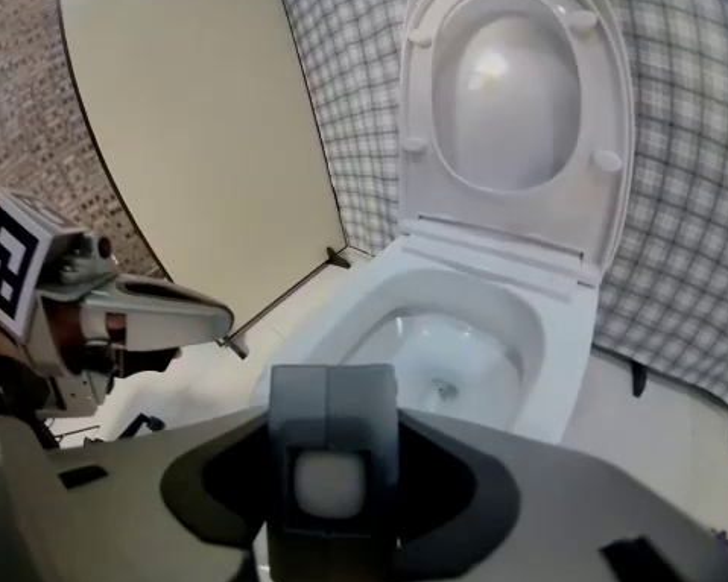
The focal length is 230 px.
(1) Could you work out the distance between pixel (195,248) and pixel (400,230)?
[A] 0.404 m [B] 0.726 m
Solution: [B] 0.726 m
(2) Work out whether pixel (213,336) or pixel (195,248) is the more distant one.
[A] pixel (195,248) [B] pixel (213,336)
Solution: [A] pixel (195,248)
(3) Quick check: how far is pixel (324,429) from pixel (493,166)?
[A] 0.103 m [B] 0.963 m [C] 0.457 m [D] 0.217 m
Solution: [C] 0.457 m
